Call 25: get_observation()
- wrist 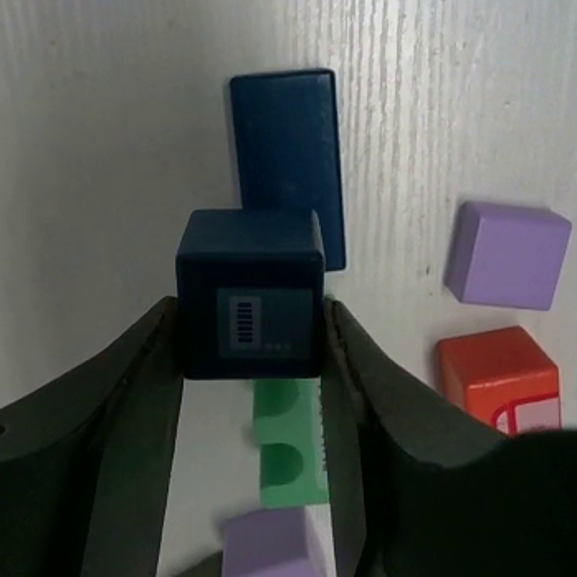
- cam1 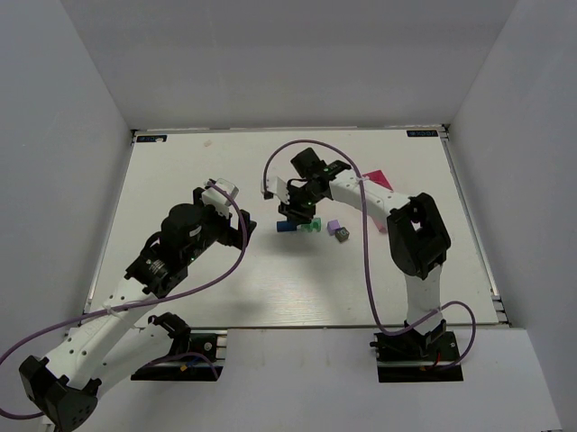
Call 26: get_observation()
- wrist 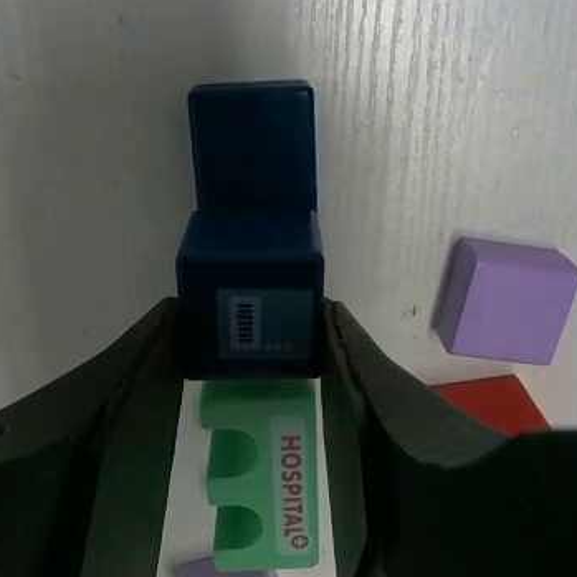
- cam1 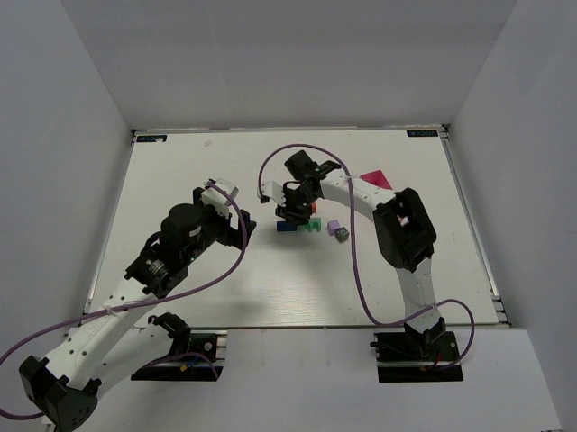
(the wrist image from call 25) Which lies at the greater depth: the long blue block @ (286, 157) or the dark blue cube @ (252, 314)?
The long blue block is farther.
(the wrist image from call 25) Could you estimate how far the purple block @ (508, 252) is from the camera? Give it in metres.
About 0.198 meters.
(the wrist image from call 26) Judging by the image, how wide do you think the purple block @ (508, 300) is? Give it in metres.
0.035 meters, roughly.
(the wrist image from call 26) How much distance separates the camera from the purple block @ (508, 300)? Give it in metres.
Maybe 0.172 meters.
